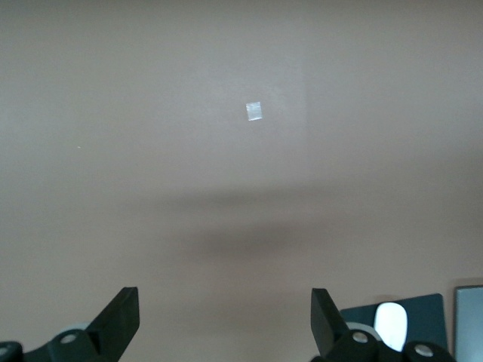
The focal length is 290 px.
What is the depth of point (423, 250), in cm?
55.6
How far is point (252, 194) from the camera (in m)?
0.544
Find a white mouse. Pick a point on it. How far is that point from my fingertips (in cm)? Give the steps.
Where the fingertips would meet: at (225, 294), depth ≈ 16.4 cm
White mouse: at (391, 316), depth ≈ 56.0 cm
Ahead = object depth - fingertip depth = 56.0 - 16.4 = 39.6 cm
Right of the fingertips ≈ 29.5 cm
Down from the fingertips ≈ 19.3 cm
Total distance = √(ahead² + right² + down²) = √(39.6² + 29.5² + 19.3²) = 53.0 cm
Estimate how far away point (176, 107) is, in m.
0.521
